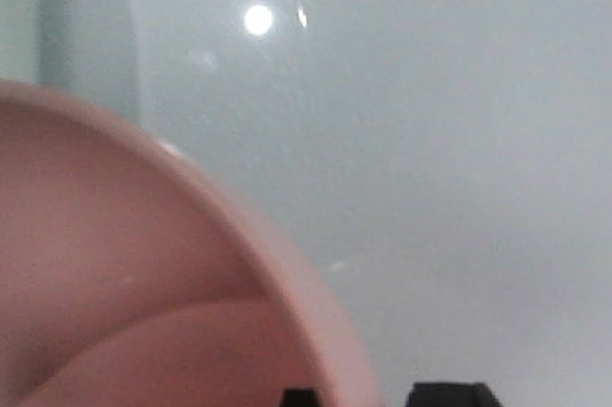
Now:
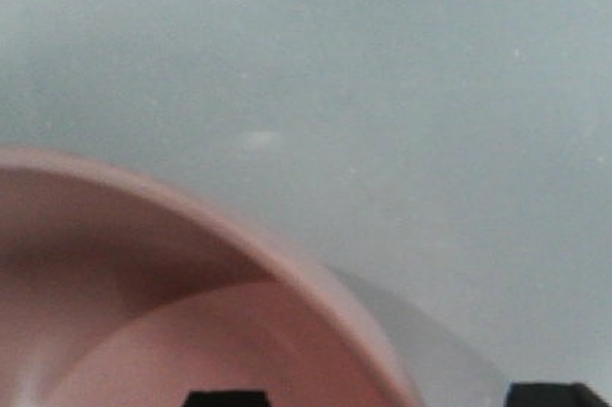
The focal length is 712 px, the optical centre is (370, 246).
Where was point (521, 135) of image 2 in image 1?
[494, 308]
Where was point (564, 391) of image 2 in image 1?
on the gripper
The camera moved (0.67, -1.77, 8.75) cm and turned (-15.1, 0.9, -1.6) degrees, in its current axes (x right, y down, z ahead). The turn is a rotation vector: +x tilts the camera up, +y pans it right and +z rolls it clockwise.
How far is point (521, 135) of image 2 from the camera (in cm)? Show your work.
Same point in image 1: (494, 308)
Lens distortion: small
With the camera's turn undone = (494, 308) rotated by (15.1, -0.9, 1.6) degrees = (485, 122)
Disparity in x = 485 - 521 = -36 px
Pixels from centre = 485 - 370 = 115 px
Depth = (focal length * move right - pixels from centre * move ahead) / disparity = (712 * 0.67 - 115 * 8.75) / (-36) = (477.04 - 1006.25) / (-36) = -529.21 / (-36) = 14.7 cm
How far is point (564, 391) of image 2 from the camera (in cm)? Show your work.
Same point in image 1: it moves with the camera, so can't triangulate
Depth by eye ≈ 10.6 cm
